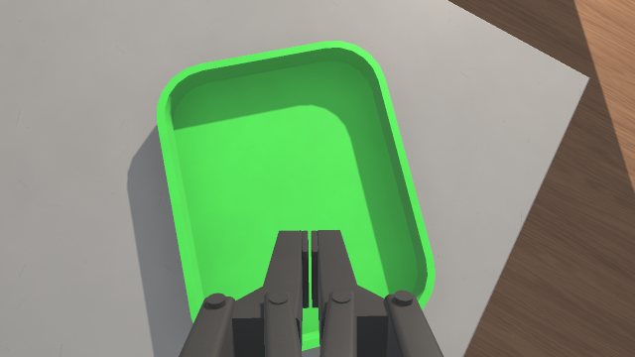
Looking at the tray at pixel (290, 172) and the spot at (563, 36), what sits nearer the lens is the tray at pixel (290, 172).
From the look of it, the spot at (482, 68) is 42 centimeters from the camera.
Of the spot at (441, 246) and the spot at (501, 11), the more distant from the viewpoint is the spot at (501, 11).
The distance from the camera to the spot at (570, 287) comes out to 120 centimeters.
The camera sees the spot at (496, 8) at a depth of 133 centimeters.
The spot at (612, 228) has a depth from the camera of 123 centimeters.
